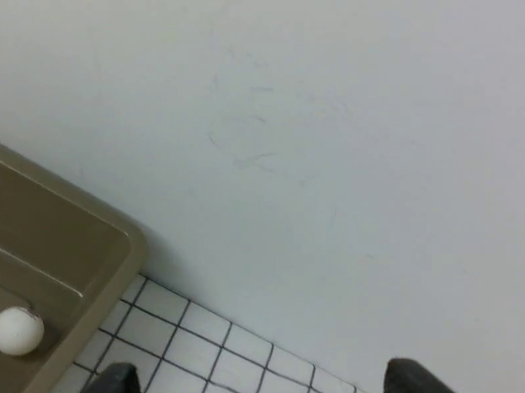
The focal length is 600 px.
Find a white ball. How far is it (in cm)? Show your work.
Pixel: (16, 331)
Endpoints: (5, 353), (27, 310)
Size in pixels = sqrt((27 - 5)**2 + (353 - 310)**2) = 48 px
Physical size ~ 3.8 cm
Distance = focal length * physical size / size in pixels = 600 * 3.8 / 48 = 47.5 cm
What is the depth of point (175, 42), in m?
0.412
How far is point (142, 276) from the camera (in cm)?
59.5
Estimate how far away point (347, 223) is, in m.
0.467
